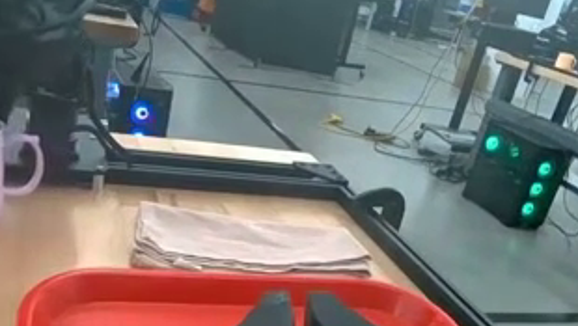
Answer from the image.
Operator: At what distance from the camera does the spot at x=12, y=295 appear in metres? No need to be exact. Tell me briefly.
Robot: 0.4 m.
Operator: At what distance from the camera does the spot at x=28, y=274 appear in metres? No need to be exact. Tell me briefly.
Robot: 0.5 m.
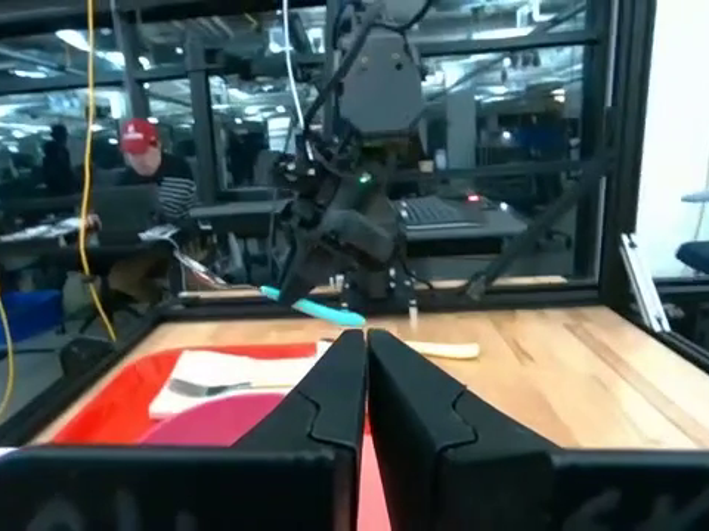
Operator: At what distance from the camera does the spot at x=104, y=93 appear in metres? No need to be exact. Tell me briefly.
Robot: 3.4 m.
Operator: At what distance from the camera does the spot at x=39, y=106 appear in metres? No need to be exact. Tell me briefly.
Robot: 3.4 m.
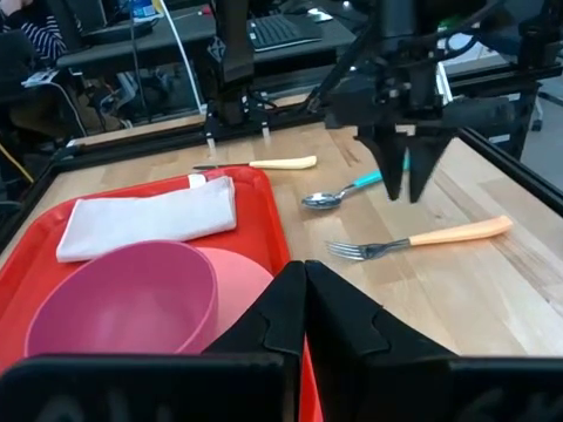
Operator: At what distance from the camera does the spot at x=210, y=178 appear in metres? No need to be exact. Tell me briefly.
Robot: 0.6 m.
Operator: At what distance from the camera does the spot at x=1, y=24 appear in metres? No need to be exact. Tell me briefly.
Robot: 2.0 m.
